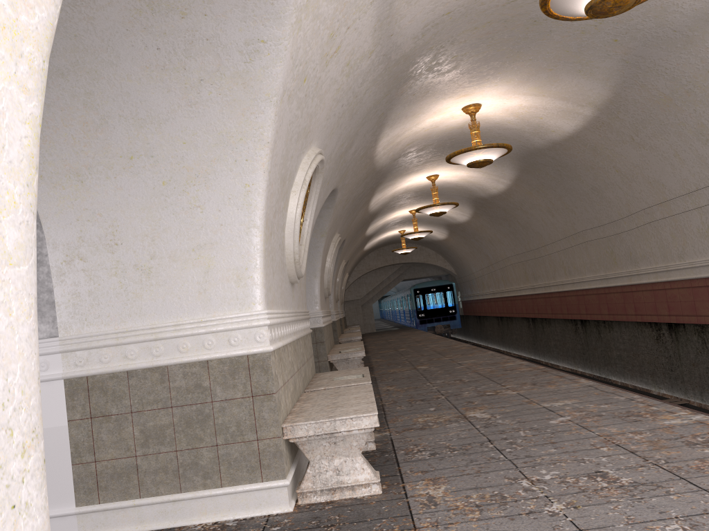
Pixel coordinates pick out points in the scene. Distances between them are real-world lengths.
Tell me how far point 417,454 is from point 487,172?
9.85 m

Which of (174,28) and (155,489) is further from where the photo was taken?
(155,489)

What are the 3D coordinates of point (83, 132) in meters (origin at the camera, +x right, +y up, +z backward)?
(-1.58, 0.77, -3.57)

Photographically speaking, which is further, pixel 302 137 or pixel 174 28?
pixel 302 137

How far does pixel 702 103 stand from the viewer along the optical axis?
23.6 ft

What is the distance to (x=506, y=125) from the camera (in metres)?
10.4

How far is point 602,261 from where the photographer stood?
1223cm

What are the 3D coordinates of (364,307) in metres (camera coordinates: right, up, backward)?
(0.50, -2.10, -30.78)

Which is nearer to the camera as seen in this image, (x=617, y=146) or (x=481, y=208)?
(x=617, y=146)

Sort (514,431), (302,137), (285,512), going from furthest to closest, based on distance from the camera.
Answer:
(514,431)
(302,137)
(285,512)

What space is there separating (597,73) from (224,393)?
254 inches

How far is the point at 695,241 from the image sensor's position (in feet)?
29.1

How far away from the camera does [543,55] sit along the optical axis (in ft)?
24.9

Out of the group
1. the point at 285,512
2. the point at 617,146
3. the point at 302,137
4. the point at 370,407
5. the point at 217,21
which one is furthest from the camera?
the point at 617,146

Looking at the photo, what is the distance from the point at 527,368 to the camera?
8.86 meters

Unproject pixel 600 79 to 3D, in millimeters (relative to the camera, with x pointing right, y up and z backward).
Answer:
(3170, 2403, -7908)

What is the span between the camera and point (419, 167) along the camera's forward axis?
12899mm

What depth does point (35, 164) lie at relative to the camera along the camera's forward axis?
1120 mm

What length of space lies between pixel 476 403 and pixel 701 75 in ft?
14.5

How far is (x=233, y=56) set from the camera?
10.9ft

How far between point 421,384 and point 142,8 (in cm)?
673

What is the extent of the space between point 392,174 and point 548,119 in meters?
3.49

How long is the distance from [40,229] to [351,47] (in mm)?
2587
